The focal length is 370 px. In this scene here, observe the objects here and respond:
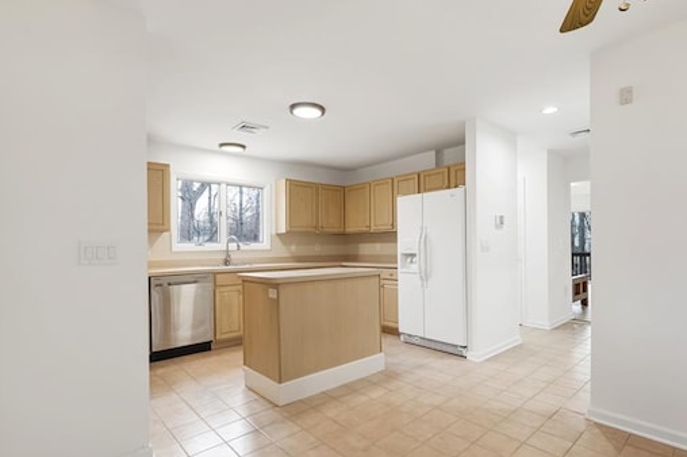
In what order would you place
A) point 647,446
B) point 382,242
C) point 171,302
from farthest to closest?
point 382,242 > point 171,302 > point 647,446

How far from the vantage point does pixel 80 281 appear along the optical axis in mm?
1984

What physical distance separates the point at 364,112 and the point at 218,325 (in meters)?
3.01

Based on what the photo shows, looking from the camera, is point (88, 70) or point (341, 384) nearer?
point (88, 70)

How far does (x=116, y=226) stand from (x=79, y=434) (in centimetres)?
108

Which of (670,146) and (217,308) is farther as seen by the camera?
(217,308)

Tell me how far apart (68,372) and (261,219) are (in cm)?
396

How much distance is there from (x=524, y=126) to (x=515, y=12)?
2308 millimetres

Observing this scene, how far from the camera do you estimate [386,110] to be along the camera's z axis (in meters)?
3.65

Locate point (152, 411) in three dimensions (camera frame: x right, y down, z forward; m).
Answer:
(-1.42, 1.38, 2.79)

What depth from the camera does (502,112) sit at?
12.0 feet

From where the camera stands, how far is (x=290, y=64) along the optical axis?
277 cm

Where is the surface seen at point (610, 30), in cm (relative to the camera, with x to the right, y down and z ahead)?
(167, -123, 220)

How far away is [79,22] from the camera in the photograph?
206 cm

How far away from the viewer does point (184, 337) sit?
426 cm

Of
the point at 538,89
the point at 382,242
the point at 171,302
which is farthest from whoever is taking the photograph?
the point at 382,242

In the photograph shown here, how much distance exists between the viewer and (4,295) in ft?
5.93

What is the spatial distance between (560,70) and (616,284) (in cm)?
164

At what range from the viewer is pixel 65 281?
1.95 m

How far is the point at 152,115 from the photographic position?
3835 millimetres

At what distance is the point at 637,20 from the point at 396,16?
1.44 metres

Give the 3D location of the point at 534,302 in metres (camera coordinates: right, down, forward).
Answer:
(2.83, 1.09, 5.14)

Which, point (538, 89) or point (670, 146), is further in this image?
point (538, 89)
